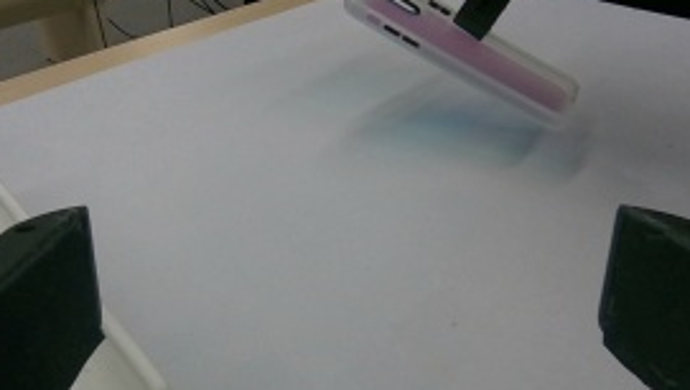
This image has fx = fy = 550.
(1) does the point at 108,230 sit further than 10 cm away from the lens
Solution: Yes.
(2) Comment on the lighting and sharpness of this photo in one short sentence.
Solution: The photo is dimly lit and somewhat soft, with low contrast.
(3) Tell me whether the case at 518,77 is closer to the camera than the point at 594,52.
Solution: Yes.
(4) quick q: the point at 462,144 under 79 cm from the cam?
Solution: Yes.
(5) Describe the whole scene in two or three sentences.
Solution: A pale white or grey tabletop fills most of the view, with a light wooden edge and some dark cables beyond it at the upper left. A pinkish phone in a clear case is held tilted above the table by a dark gripper-like piece near the top. Two dark gripper fingers show at the left and right edges, and part of a white object is visible at the lower left.
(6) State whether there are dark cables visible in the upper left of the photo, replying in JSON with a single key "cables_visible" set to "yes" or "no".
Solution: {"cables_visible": "yes"}
